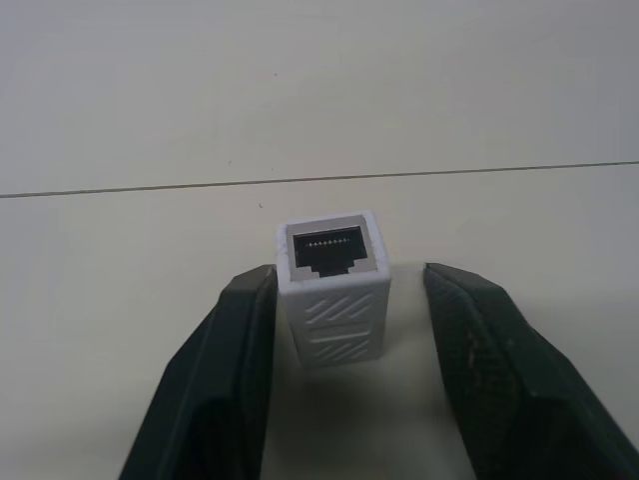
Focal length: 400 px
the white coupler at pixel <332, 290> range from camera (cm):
8
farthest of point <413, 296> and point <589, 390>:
point <413, 296>
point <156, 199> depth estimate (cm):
13
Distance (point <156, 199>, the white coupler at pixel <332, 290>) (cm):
8
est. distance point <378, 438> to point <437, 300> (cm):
3
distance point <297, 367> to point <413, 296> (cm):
3
